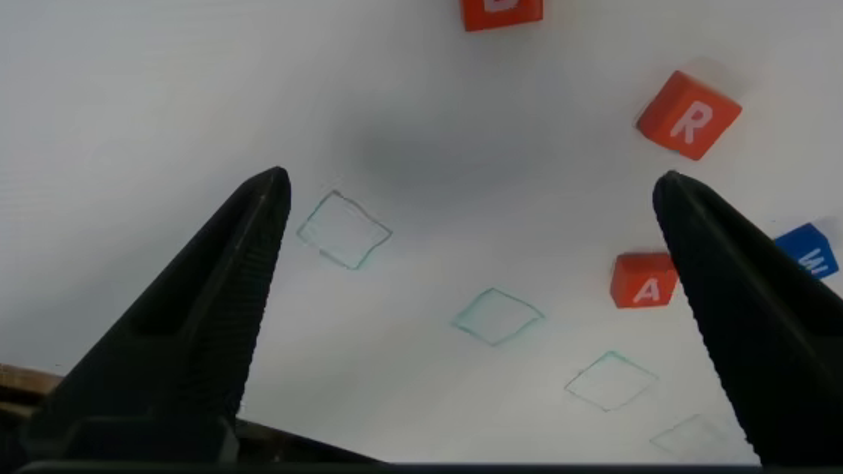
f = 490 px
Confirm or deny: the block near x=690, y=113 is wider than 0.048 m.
nope
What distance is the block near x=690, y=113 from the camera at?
approximately 20.5 cm
